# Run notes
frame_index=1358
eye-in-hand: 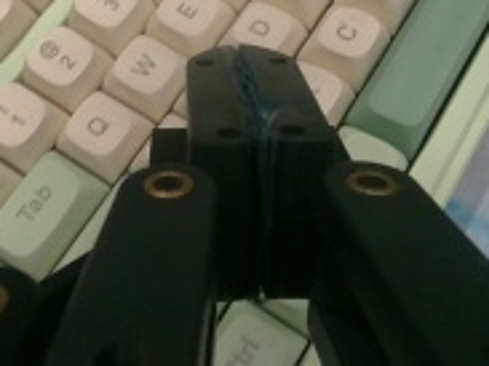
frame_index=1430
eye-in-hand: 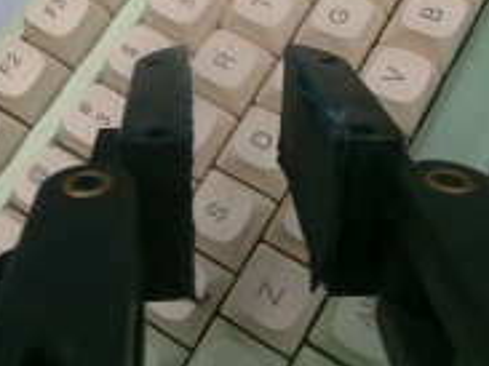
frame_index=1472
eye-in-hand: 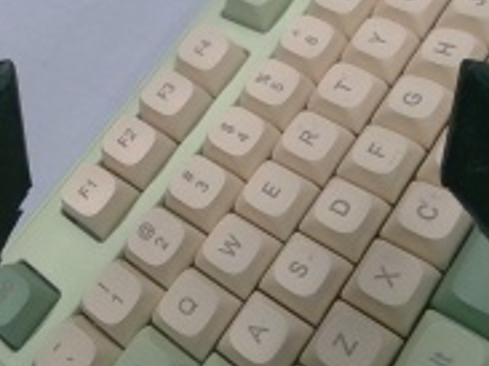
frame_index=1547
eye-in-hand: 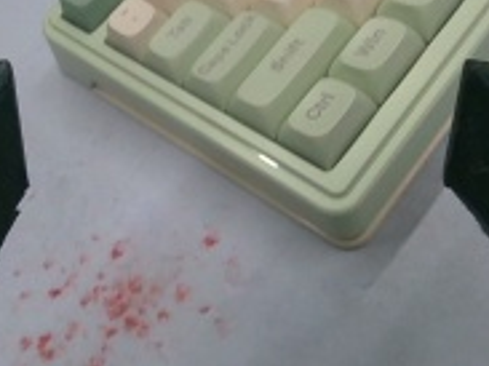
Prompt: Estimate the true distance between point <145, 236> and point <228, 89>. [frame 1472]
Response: About 54 mm apart.

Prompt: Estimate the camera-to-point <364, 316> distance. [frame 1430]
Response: It's about 119 mm away.

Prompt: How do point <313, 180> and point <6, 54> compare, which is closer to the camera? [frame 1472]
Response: It looks like point <313, 180> is nearer.

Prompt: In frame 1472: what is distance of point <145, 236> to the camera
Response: About 160 mm.

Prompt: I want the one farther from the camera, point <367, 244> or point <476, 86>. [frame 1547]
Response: The more distant is point <367, 244>.

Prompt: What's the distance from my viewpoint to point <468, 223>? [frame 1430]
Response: About 71 mm from the camera.

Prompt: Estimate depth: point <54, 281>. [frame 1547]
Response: Around 189 mm.

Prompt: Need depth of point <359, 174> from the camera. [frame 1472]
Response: 156 mm, roughly.

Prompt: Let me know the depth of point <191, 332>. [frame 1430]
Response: The depth is 123 mm.

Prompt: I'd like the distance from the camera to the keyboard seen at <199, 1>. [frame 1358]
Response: Roughly 145 mm from the viewpoint.

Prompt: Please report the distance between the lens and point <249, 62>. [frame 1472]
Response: Maybe 185 mm.

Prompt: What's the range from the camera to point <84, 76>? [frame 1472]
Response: The depth is 248 mm.

